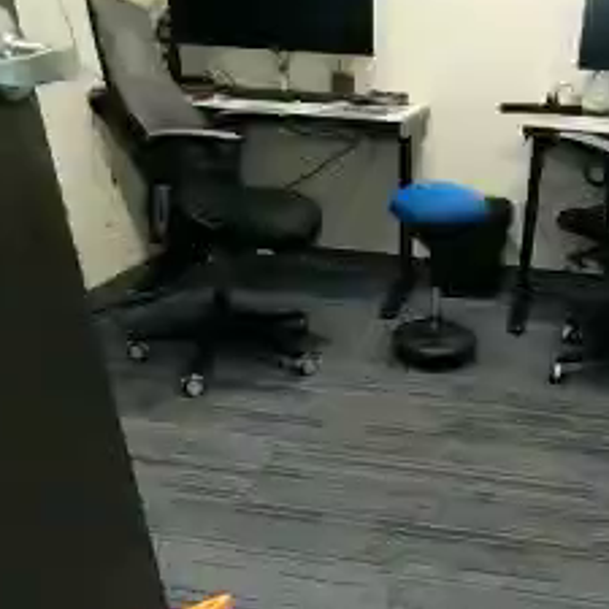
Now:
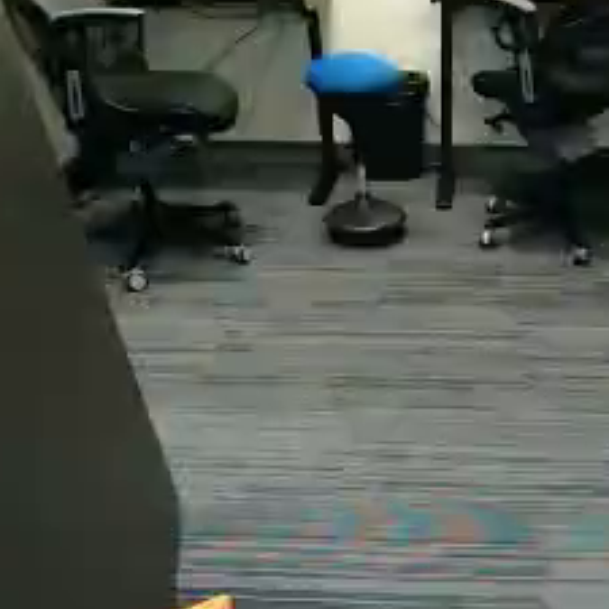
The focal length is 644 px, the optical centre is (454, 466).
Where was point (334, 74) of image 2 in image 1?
[419, 203]
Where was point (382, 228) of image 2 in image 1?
[451, 352]
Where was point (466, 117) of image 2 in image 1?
[548, 245]
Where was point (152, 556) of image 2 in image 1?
out of view
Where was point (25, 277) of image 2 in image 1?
[17, 471]
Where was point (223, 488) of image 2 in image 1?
out of view
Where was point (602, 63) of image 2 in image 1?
out of view
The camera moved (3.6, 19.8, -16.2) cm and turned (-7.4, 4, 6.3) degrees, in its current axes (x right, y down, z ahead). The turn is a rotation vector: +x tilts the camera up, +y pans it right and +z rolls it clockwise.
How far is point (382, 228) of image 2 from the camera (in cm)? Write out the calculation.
In image 1: (451, 352)
Lens distortion: small
Corrected for the turn = (451, 352) rotated by (7.4, -4, -6.3) degrees = (388, 267)
Shift in y = 267 - 228 = 39 px
Pixels from centre = 267 - 466 = -199 px
Depth = (focal length * move down - pixels from centre * move ahead) / shift = (644 * 19.8 - (-199) * (-16.2)) / 39 = (12751.2 - 3223.8) / 39 = 9527.4 / 39 = 244.3 cm
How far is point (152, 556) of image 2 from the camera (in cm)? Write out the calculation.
In image 1: out of view, so can't triangulate
Estimated depth ≈ 112.5 cm
